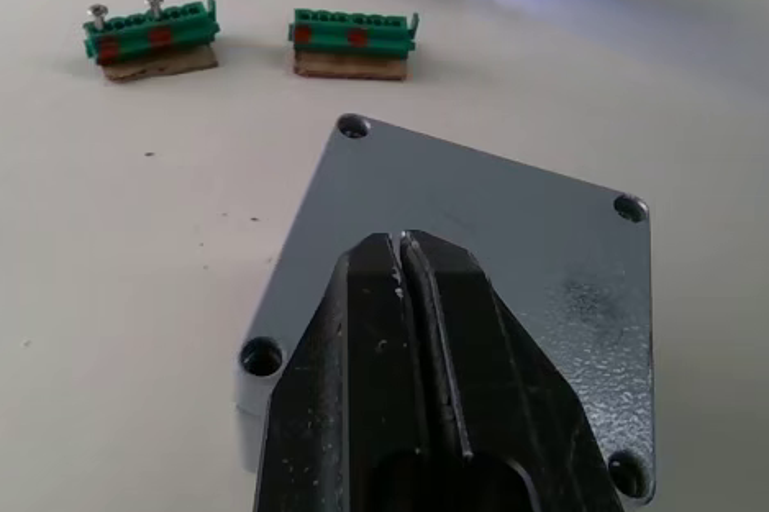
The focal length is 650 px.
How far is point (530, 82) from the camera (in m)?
0.261
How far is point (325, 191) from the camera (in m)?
0.143
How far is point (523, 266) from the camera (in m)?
0.134
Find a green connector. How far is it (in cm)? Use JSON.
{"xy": [318, 32], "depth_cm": 24.4}
